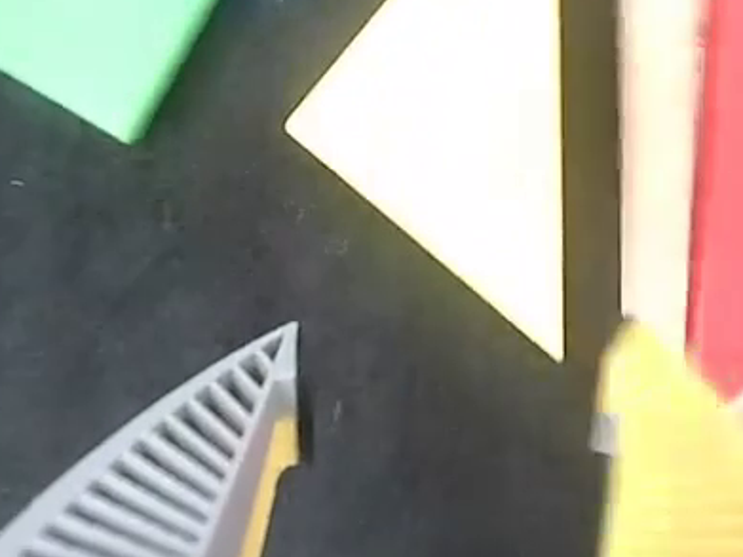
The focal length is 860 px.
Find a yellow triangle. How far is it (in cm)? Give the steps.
Pixel: (462, 172)
Edges: (312, 88), (559, 84)
Span in pixels = sqrt((559 - 312)^2 + (88 - 84)^2) = 247 px
Actual span ≈ 4.4 cm
Distance = focal length * actual span / span in pixels = 860 * 4.4 / 247 = 15.3 cm
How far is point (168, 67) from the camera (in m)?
0.149
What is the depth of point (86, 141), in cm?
16.0
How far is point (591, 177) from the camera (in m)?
0.161
